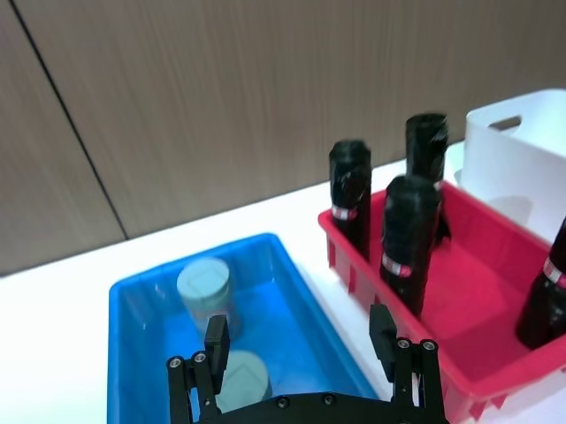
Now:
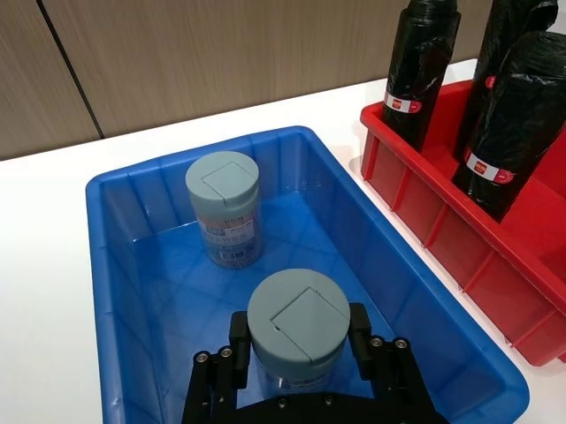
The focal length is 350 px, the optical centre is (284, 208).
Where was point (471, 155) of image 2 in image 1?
[384, 254]
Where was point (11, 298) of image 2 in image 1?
[52, 374]
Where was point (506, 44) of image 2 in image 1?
[420, 162]
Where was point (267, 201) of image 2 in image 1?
[249, 289]
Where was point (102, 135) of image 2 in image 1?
[126, 236]
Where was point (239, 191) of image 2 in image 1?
[213, 290]
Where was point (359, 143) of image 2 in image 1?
hidden
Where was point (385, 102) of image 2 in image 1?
[332, 209]
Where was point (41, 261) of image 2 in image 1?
[75, 344]
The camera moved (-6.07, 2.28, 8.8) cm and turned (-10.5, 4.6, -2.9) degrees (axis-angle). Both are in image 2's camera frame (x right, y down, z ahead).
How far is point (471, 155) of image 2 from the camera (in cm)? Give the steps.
Same point in image 1: (384, 254)
Lens distortion: small
Without the rotation = (384, 254) rotated by (10.5, -4.6, 2.9) degrees = (353, 193)
Parallax in x = 353 - 471 = -118 px
Pixels from centre = 353 - 284 = 69 px
Depth = (focal length × move right - pixels from centre × move ahead) / parallax = (350 × (-6.07) - 69 × 8.8) / (-118) = (-2124.5 - 607.2) / (-118) = -2731.7 / (-118) = 23.1 cm
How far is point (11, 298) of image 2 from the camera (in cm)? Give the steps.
Same point in image 1: (52, 374)
Lens distortion: small
Without the rotation = (52, 374) rotated by (10.5, -4.6, 2.9) degrees = (20, 296)
Parallax in x = 20 - 11 = 9 px, too small to triangulate
Depth by eye ≈ 26.2 cm
